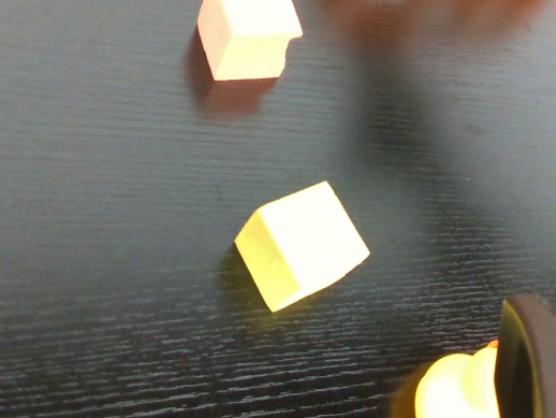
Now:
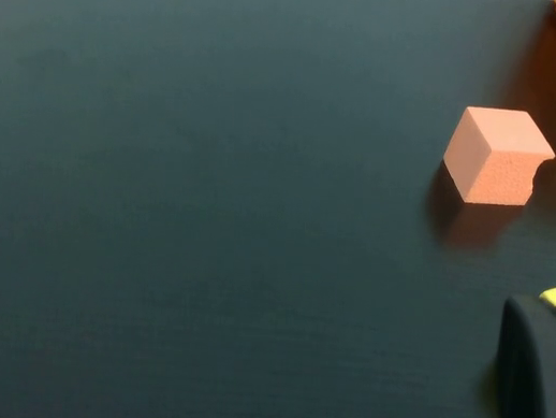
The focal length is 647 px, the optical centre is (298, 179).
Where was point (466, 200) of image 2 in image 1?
[216, 78]
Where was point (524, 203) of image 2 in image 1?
[278, 75]
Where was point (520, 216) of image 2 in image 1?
[272, 91]
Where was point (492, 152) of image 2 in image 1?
[233, 35]
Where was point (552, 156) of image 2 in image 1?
[299, 34]
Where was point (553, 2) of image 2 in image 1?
out of view
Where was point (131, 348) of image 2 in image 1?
out of view
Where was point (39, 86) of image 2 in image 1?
out of view
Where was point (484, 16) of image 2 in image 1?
out of view
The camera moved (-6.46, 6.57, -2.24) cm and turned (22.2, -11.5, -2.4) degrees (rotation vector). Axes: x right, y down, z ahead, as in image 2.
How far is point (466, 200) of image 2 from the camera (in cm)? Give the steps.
In image 1: (216, 78)
Lens distortion: small
Without the rotation = (216, 78) rotated by (-22.2, 11.5, 2.4) degrees = (347, 332)
Shift in y = 332 − 200 = 132 px
Pixels from centre = 332 − 179 = 153 px
Depth = (focal length × move down − pixels from centre × move ahead) / shift = (647 × 6.57 − 153 × (-2.24)) / 132 = (4250.79 − (-342.72)) / 132 = 4593.51 / 132 = 34.8 cm
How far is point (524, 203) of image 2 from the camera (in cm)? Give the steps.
In image 1: (278, 75)
Lens distortion: small
Without the rotation = (278, 75) rotated by (-22.2, 11.5, 2.4) degrees = (410, 332)
Shift in y = 332 − 203 = 129 px
Pixels from centre = 332 − 179 = 153 px
Depth = (focal length × move down − pixels from centre × move ahead) / shift = (647 × 6.57 − 153 × (-2.24)) / 129 = (4250.79 − (-342.72)) / 129 = 4593.51 / 129 = 35.6 cm
